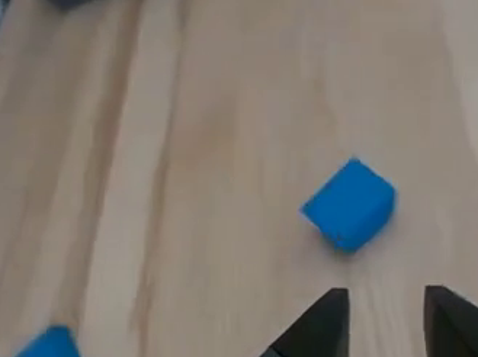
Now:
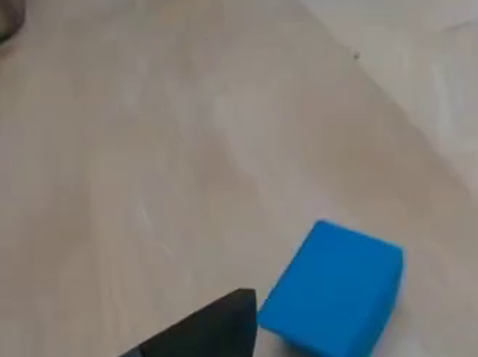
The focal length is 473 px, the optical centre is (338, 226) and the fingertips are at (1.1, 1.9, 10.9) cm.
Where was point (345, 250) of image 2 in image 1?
[360, 180]
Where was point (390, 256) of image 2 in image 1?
[386, 191]
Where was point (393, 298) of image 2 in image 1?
[386, 216]
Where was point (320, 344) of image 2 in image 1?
[336, 235]
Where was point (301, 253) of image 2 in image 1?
[335, 179]
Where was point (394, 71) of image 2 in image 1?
[464, 35]
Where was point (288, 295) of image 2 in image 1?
[324, 202]
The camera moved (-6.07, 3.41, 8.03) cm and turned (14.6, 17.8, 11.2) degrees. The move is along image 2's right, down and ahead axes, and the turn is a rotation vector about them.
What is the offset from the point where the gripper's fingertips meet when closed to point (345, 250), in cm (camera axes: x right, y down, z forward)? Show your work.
Same point in image 1: (360, 180)
Lens distortion: small
Without the rotation = (360, 180) rotated by (-14.6, -17.8, -11.2) degrees = (212, 313)
Parallax in x = 212 - 345 = -133 px
Pixels from centre = 212 - 338 = -126 px
Depth = (focal length · move right - pixels from centre · move ahead) / parallax = (473 · (-6.07) - (-126) · 8.03) / (-133) = (-2871.11 - (-1011.78)) / (-133) = -1859.33 / (-133) = 14.0 cm
Right of the camera = (x - centre x) · depth / focal length = (345 - 338) · 14.0 / 473 = 0.2 cm
Down from the camera = (y - centre y) · depth / focal length = (250 - 226) · 14.0 / 473 = 0.7 cm
Offset = (right, down, depth) - fingertips = (0.2, 0.7, 14.0) - (1.1, 1.9, 10.9) = (-0.9, -1.2, 3.1) cm
Between the fingers? no
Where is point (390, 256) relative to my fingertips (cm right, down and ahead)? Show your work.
Same point in image 1: (386, 191)
Lens distortion: small
Without the rotation = (386, 191) rotated by (-14.6, -17.8, -11.2) degrees = (241, 319)
Parallax in x = 241 - 390 = -149 px
Pixels from centre = 241 - 338 = -97 px
Depth = (focal length · move right - pixels from centre · move ahead) / parallax = (473 · (-6.07) - (-97) · 8.03) / (-149) = (-2871.11 - (-778.91)) / (-149) = -2092.2 / (-149) = 14.0 cm
Right of the camera = (x - centre x) · depth / focal length = (390 - 338) · 14.0 / 473 = 1.5 cm
Down from the camera = (y - centre y) · depth / focal length = (256 - 226) · 14.0 / 473 = 0.9 cm
Offset = (right, down, depth) - fingertips = (1.5, 0.9, 14.0) - (1.1, 1.9, 10.9) = (0.4, -1.0, 3.1) cm
Between the fingers? no
